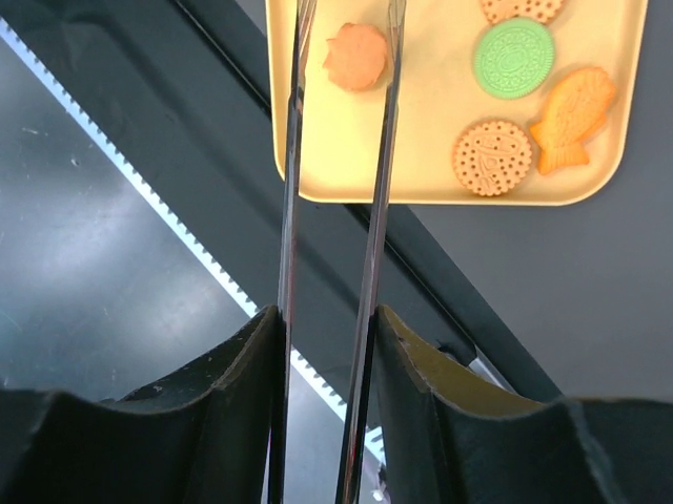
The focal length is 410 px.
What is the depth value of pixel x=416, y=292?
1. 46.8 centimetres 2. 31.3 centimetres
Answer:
2
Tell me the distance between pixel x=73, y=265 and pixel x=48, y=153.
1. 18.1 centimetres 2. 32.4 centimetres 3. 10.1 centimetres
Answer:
3
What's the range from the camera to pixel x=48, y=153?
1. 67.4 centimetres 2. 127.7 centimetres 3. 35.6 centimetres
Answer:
3
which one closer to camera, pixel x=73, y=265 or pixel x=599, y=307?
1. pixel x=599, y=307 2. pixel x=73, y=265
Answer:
1
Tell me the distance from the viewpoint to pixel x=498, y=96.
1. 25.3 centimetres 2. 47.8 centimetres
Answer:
1
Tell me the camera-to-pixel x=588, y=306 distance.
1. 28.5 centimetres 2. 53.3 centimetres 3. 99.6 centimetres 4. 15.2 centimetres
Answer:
1
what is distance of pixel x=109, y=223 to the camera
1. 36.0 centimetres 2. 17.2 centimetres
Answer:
1
